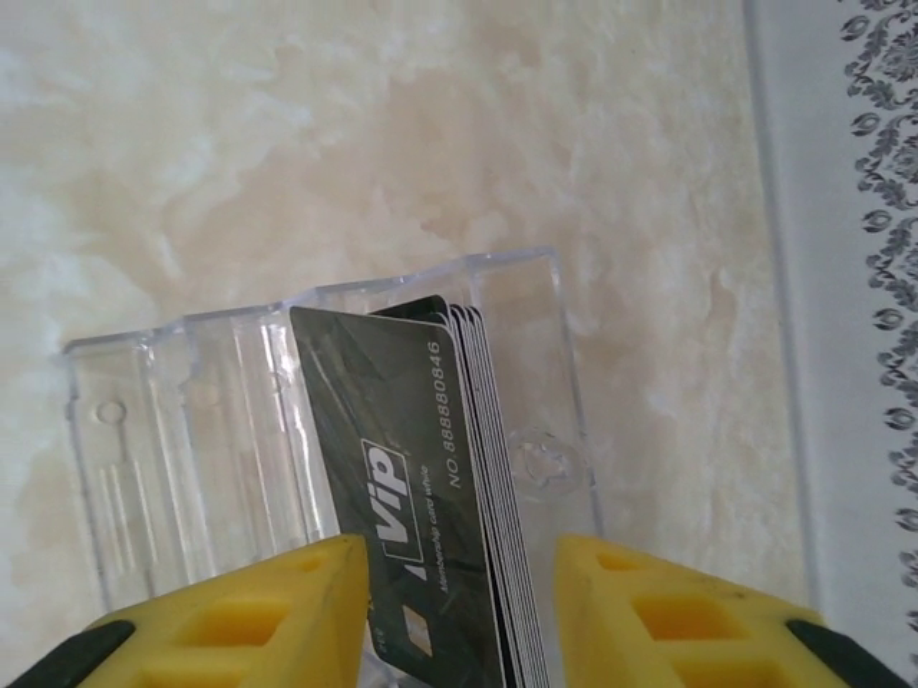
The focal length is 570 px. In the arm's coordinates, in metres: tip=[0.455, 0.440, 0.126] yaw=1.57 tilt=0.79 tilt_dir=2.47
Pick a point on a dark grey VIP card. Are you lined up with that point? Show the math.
Dark grey VIP card: pixel (380, 376)
Spot straight below the gripper: (374, 531)
Offset right in the image ≈ -0.004 m
Offset up in the image ≈ 0.033 m
Image right, in the arm's axes = (cos(yaw), sin(yaw)) = (cos(1.57), sin(1.57)) = (0.001, 1.000)
Image up, in the arm's axes = (-sin(yaw), cos(yaw)) = (-1.000, 0.001)
Move = offset right · image right + offset up · image up = -0.004 · (0.001, 1.000) + 0.033 · (-1.000, 0.001) = (-0.033, -0.004) m
New position = tip + move = (0.455, 0.440) + (-0.033, -0.004) = (0.422, 0.436) m
Length of the move = √((-0.033)² + (-0.004)²) = 0.033 m
Lined up (within 0.02 m)? 0.033 ≥ 0.02, so no
